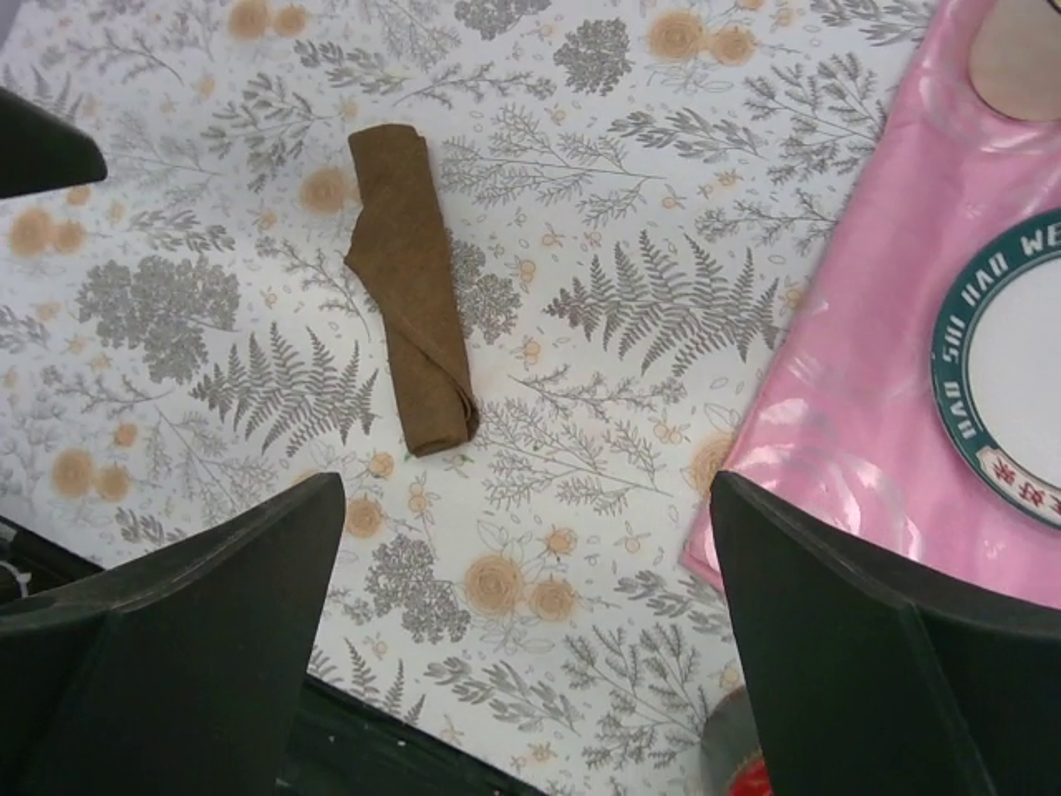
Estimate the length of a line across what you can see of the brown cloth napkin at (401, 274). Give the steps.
Actual size ≈ 23.6 cm
Edge pixels: (368, 130), (443, 450)
Size in pixels = √((443 - 368)² + (450 - 130)²) = 329 px
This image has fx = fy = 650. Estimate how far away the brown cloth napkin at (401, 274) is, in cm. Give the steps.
Depth = focal length × actual size / size in pixels = 650 × 23.6 / 329 = 46.6 cm
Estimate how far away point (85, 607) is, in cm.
7.3
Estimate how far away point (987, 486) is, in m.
0.38
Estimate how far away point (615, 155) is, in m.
0.47
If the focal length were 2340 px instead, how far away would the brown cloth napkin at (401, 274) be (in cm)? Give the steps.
Depth = focal length × actual size / size in pixels = 2340 × 23.6 / 329 = 167.9 cm
